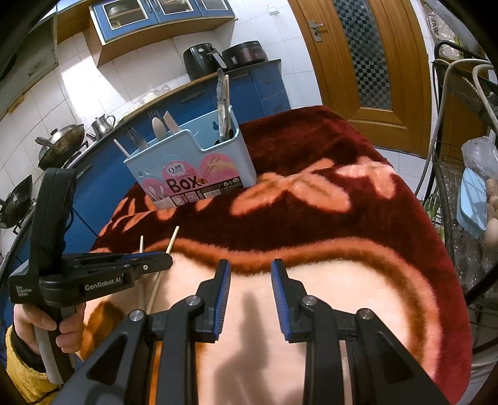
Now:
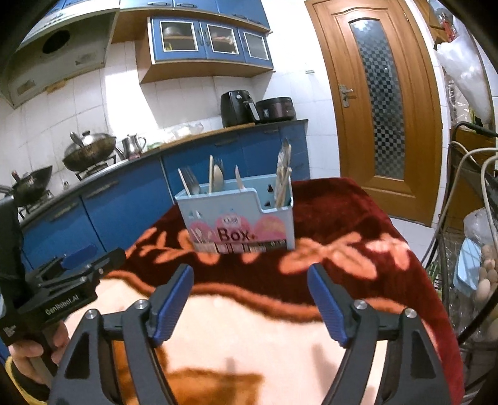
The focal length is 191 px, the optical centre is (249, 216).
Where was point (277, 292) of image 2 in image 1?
[225, 239]
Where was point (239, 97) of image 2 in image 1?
[201, 50]
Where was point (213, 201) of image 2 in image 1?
[154, 153]
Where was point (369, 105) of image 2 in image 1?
[343, 37]
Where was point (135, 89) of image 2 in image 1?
[94, 74]
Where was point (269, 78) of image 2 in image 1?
[232, 27]
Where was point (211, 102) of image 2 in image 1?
[176, 62]
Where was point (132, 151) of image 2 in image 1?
[104, 131]
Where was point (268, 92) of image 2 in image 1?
[233, 40]
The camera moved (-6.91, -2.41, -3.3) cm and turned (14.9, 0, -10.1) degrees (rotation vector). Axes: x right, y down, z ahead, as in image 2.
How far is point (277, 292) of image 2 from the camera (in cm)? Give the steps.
Match in image 1: (225, 239)
Lens distortion: too large to triangulate
Estimated depth: about 22.2 cm
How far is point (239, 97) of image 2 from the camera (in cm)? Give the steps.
Match in image 1: (201, 50)
Lens distortion: too large to triangulate
Estimated depth: about 114.8 cm
